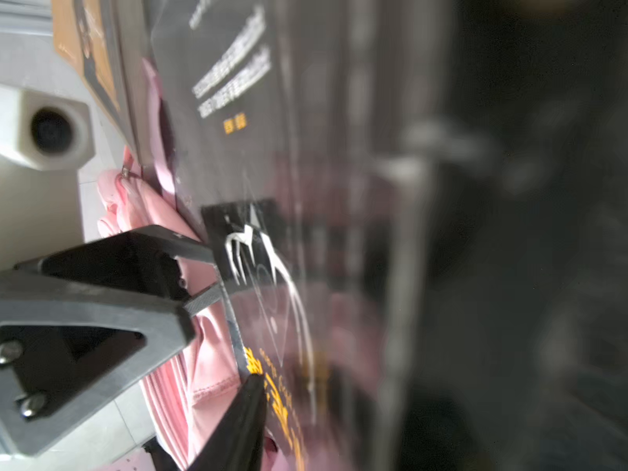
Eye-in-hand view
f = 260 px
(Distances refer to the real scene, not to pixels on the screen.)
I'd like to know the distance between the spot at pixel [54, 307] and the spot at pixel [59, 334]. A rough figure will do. About 1 inch.
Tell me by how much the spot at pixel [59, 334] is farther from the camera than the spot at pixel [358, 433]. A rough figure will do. It's 2 inches farther away.
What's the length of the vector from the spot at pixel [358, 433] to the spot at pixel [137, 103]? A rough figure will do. Roughly 9 inches.
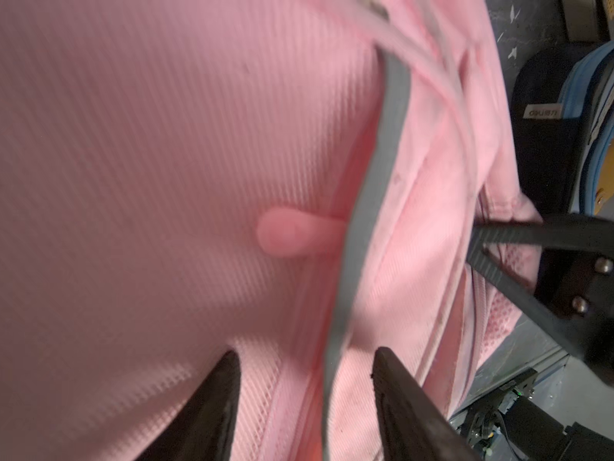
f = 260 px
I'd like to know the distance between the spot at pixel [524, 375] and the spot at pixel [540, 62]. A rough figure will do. About 18 inches.
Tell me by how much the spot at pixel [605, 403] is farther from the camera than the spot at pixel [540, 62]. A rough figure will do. It's 13 inches farther away.
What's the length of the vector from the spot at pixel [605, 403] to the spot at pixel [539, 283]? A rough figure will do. Roughly 26 inches.
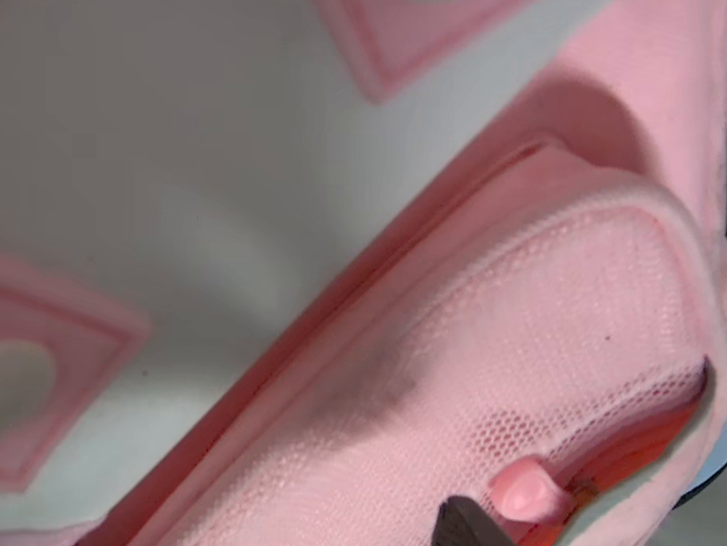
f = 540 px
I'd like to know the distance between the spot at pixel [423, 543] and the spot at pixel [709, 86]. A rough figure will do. About 4 inches.
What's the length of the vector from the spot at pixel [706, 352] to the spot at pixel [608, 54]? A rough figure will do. Roughly 3 inches.
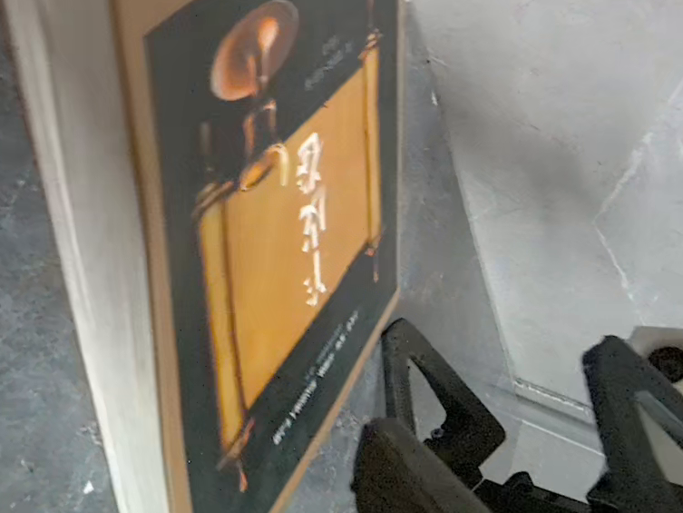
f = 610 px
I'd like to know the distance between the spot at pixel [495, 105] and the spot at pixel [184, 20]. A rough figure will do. About 12 inches.
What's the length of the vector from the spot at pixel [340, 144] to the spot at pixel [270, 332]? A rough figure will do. Roughly 2 inches.
